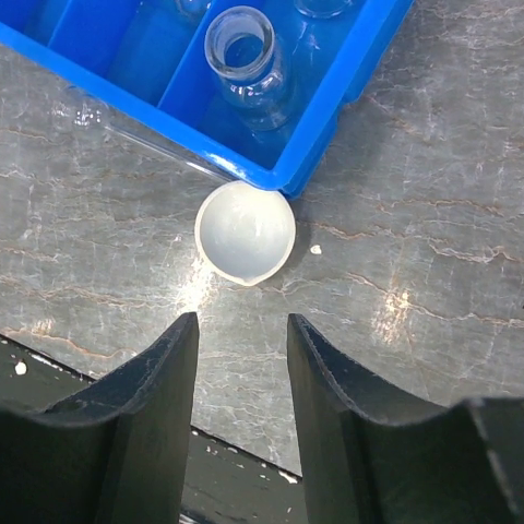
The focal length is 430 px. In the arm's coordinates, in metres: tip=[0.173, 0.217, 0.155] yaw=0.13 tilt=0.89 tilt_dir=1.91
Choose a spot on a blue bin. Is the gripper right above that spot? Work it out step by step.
Blue bin: at (134, 54)
Spot straight below the gripper: (296, 292)
Error right in the picture ~ -0.113 m
Error up in the picture ~ 0.170 m
Picture right, in the arm's axes = (cos(yaw), sin(yaw)) = (cos(0.13), sin(0.13)) = (0.992, 0.130)
Picture up, in the arm's axes = (-sin(yaw), cos(yaw)) = (-0.130, 0.992)
Move = error right * picture right + error up * picture up = -0.113 * (0.992, 0.130) + 0.170 * (-0.130, 0.992) = (-0.134, 0.154) m
New position = tip + move = (0.173, 0.217) + (-0.134, 0.154) = (0.039, 0.371) m
Length of the move = sqrt((-0.134)**2 + 0.154**2) = 0.204 m
Lined up (within 0.02 m)? 0.204 >= 0.02, so no
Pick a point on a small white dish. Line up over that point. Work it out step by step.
Small white dish: at (246, 224)
Spot straight below the gripper: (296, 292)
Error right in the picture ~ -0.030 m
Error up in the picture ~ 0.045 m
Picture right, in the arm's axes = (cos(yaw), sin(yaw)) = (cos(0.13), sin(0.13)) = (0.992, 0.130)
Picture up, in the arm's axes = (-sin(yaw), cos(yaw)) = (-0.130, 0.992)
Move = error right * picture right + error up * picture up = -0.030 * (0.992, 0.130) + 0.045 * (-0.130, 0.992) = (-0.036, 0.041) m
New position = tip + move = (0.173, 0.217) + (-0.036, 0.041) = (0.137, 0.258) m
Length of the move = sqrt((-0.036)**2 + 0.041**2) = 0.055 m
Lined up already (within 0.02 m)? 0.055 >= 0.02, so no
